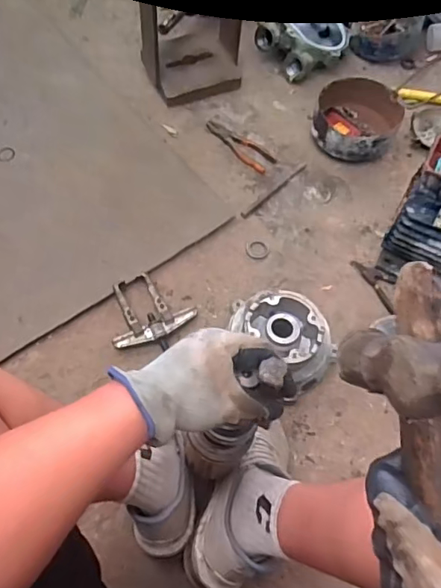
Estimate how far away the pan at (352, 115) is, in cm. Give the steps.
Opposite edges: (312, 118), (403, 118)
Actual span ≈ 20.7 cm
Apparent span = 403 - 312 = 91 px
Focal length ≈ 510 px
Distance from the camera = focal length × actual span / apparent span = 510 × 20.7 / 91 = 116.0 cm
